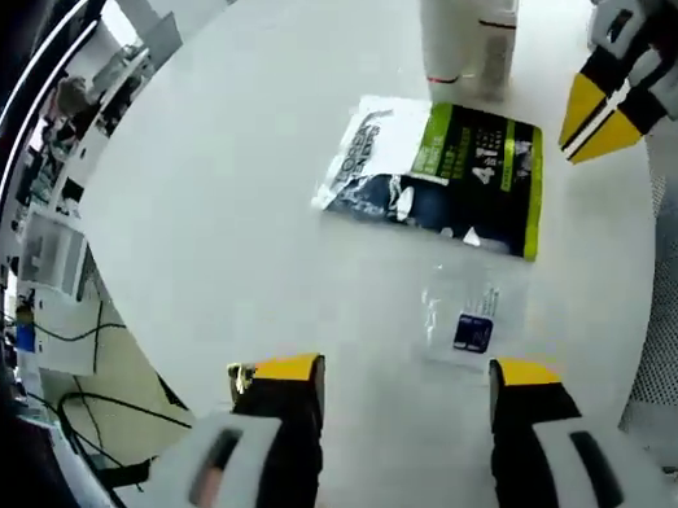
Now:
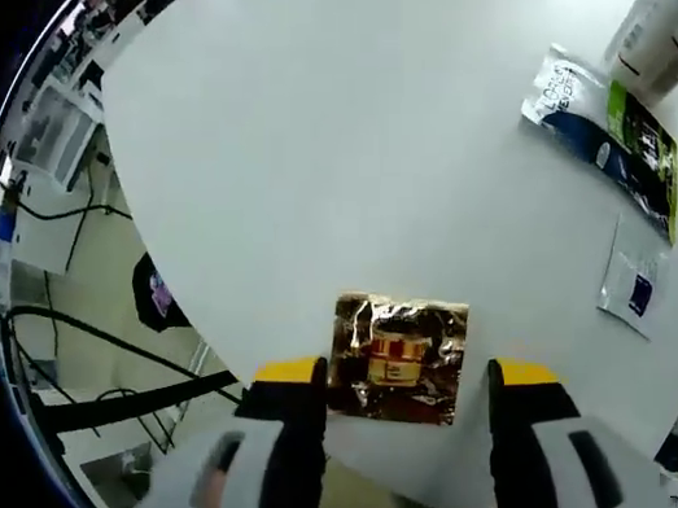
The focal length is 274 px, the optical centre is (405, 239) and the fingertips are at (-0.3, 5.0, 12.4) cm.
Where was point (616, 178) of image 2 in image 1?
[424, 223]
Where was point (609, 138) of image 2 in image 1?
[414, 179]
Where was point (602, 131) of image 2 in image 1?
[403, 177]
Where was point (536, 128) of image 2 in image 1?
[332, 211]
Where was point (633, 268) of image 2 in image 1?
[456, 311]
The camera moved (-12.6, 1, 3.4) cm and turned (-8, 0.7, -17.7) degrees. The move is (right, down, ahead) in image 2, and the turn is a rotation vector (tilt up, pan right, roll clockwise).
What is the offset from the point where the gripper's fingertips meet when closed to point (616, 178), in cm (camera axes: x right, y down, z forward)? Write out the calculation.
Match in image 1: (424, 223)
Lens distortion: too large to triangulate
Depth by eye ≈ 14.1 cm
Right of the camera ≈ 14.3 cm
Down from the camera ≈ -4.1 cm
From the fingertips = (right, down, depth) − fingertips = (14.3, -4.1, 14.1) − (-0.3, 5.0, 12.4) = (14.6, -9.1, 1.7) cm
If I closed now, would that point be between the fingertips? no
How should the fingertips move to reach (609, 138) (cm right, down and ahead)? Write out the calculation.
Match in image 1: (414, 179)
Lens distortion: too large to triangulate
Depth by eye ≈ 14.6 cm
Right of the camera ≈ 14.7 cm
Down from the camera ≈ -7.3 cm
From the fingertips = (right, down, depth) − fingertips = (14.7, -7.3, 14.6) − (-0.3, 5.0, 12.4) = (15.0, -12.3, 2.2) cm
If I closed now, would that point be between the fingertips? no
